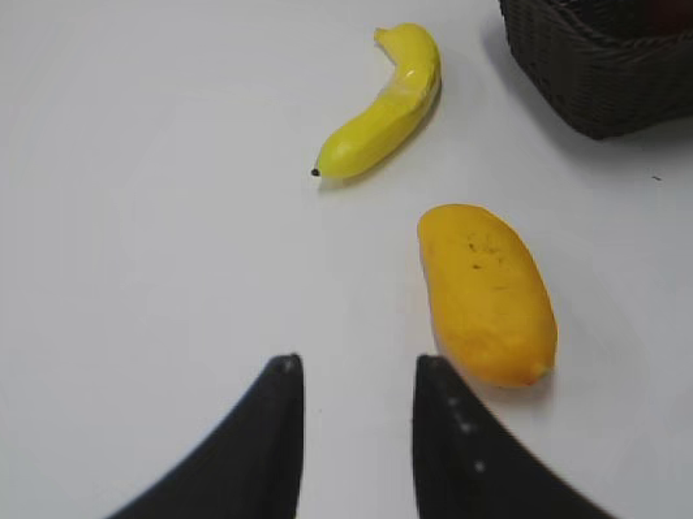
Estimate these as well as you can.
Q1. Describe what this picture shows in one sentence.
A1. A yellow banana and an orange-yellow, mango-like fruit lie on a white surface near a dark basket-like container, with two dark gripper fingers in the foreground.

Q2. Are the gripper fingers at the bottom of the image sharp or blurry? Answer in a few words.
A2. Blurry and out of focus

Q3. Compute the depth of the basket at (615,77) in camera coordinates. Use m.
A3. 0.381 m.

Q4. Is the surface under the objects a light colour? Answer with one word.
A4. Yes

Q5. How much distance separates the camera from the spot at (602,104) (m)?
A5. 0.408 m.

